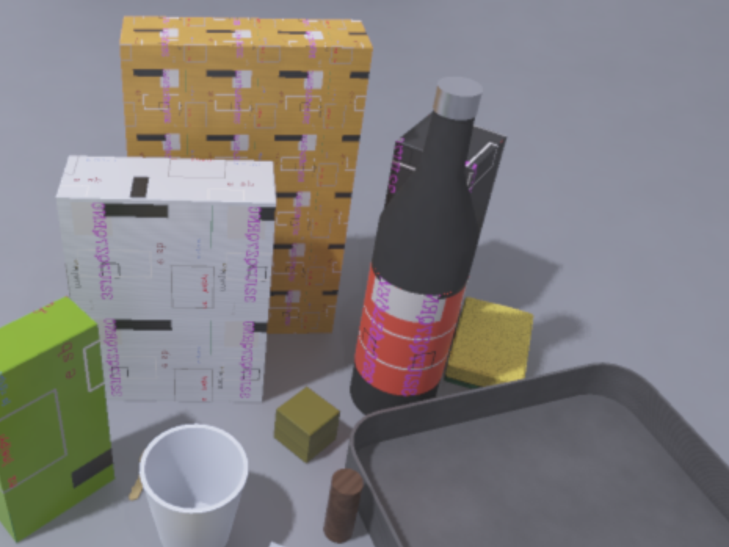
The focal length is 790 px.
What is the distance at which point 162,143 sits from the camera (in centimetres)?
61.0

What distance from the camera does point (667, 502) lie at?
0.671 m

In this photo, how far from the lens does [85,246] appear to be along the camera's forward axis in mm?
563

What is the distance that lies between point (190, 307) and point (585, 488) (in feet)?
1.152

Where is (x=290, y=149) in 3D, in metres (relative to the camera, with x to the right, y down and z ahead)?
(-0.060, -0.100, 0.636)

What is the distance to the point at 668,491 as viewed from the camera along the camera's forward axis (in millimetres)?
681

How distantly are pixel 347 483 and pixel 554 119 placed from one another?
30.84 inches

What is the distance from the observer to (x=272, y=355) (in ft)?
2.431

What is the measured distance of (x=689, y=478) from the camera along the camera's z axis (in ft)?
2.277

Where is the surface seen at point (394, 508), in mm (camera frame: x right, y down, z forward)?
(22, 183, 625)

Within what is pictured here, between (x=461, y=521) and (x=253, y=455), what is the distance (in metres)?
0.172

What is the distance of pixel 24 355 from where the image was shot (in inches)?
18.60

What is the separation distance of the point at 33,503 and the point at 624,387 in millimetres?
510

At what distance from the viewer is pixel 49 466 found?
537 millimetres
